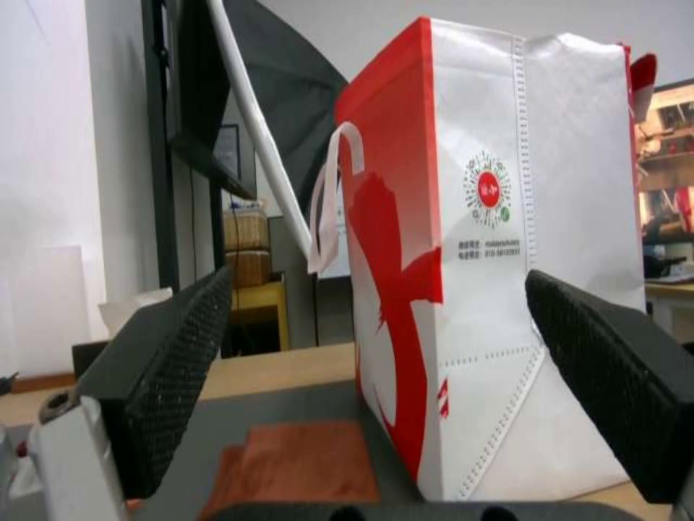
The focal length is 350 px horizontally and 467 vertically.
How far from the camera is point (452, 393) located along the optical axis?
275 mm

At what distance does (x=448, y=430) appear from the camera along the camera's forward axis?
0.28 meters

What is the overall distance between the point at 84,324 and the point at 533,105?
96.8 cm

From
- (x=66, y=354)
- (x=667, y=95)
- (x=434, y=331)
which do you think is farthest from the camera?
(x=667, y=95)

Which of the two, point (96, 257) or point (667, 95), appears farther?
point (667, 95)

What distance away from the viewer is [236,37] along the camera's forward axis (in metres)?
0.95

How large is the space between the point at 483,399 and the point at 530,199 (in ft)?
0.43

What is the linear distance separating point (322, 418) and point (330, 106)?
907mm

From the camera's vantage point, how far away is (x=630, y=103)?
31.2cm

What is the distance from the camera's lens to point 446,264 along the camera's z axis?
10.75 inches

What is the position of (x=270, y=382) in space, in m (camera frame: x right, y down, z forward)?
(-0.151, 0.172, 0.683)

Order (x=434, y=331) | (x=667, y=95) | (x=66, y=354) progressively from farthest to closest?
(x=667, y=95), (x=66, y=354), (x=434, y=331)

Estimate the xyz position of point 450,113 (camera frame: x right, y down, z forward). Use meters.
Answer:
(0.079, -0.087, 0.271)

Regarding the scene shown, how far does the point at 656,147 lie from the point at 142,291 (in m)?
1.56

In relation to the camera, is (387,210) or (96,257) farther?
(96,257)

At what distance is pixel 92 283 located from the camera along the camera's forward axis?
0.86m

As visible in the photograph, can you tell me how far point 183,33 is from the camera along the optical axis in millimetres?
879

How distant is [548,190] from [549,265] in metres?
0.05

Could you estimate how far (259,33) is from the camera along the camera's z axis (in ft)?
3.30

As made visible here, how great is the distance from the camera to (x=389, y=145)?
30.7 centimetres

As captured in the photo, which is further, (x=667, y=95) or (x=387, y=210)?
(x=667, y=95)

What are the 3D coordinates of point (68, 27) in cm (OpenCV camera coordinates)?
(-66.1, -41.9, 82.5)

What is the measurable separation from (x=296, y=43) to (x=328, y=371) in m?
0.81
